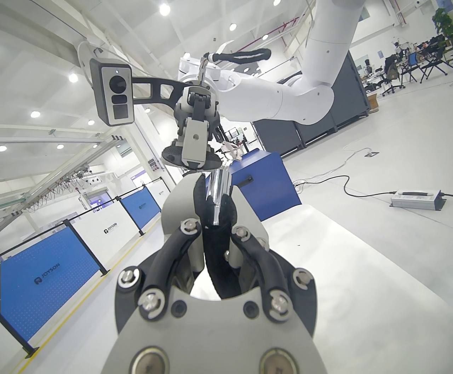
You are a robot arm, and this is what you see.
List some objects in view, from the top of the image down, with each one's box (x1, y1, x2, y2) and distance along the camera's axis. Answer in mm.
1. dark grey cabinet: [253, 52, 370, 155], 3802 mm
2. black office chair: [379, 55, 405, 97], 4514 mm
3. cardboard box: [367, 94, 378, 109], 3959 mm
4. blue metal cabinet: [229, 149, 301, 221], 681 mm
5. white partition panel: [147, 180, 170, 209], 6257 mm
6. blue partition panel: [122, 187, 160, 228], 5001 mm
7. white partition panel: [73, 202, 138, 265], 3540 mm

